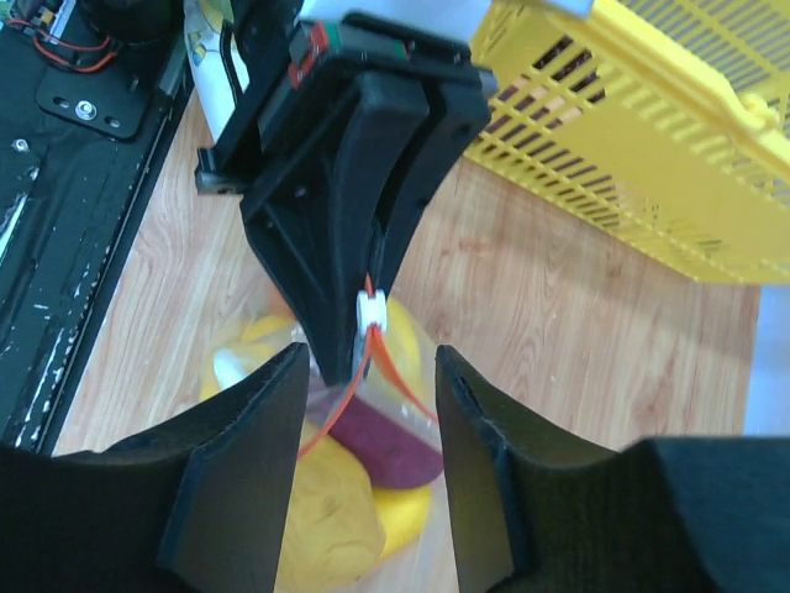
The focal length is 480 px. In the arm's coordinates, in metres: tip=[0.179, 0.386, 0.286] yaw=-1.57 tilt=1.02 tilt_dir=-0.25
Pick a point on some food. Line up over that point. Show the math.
Food: pixel (333, 540)
Where the gripper would land: (333, 354)
Offset right in the image ≈ 0.018 m
Offset up in the image ≈ -0.094 m
Image right, in the arm's axes = (cos(yaw), sin(yaw)) = (cos(-1.57), sin(-1.57)) = (0.001, -1.000)
Image up, in the arm's axes = (-sin(yaw), cos(yaw)) = (1.000, 0.001)
Move = offset right * image right + offset up * image up = 0.018 * (0.001, -1.000) + (-0.094) * (1.000, 0.001) = (-0.094, -0.018) m
Target = tip + move = (0.179, 0.386) + (-0.094, -0.018) = (0.085, 0.368) m
Length of the move = sqrt((-0.094)^2 + (-0.018)^2) = 0.096 m
Lined up already (within 0.02 m)? 0.096 >= 0.02, so no
